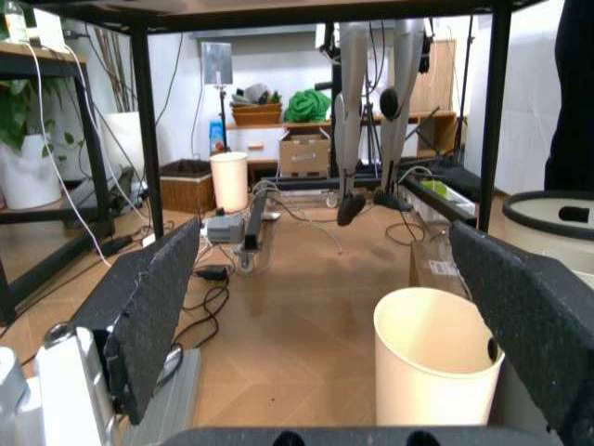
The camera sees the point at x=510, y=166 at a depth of 1.85 m.
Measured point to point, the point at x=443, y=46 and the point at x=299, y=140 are 1.24 m apart.
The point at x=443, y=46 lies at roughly 2.29 m from the camera.
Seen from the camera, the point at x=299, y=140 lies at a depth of 2.20 m.
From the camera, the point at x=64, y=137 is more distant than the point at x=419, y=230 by 0.77 m.
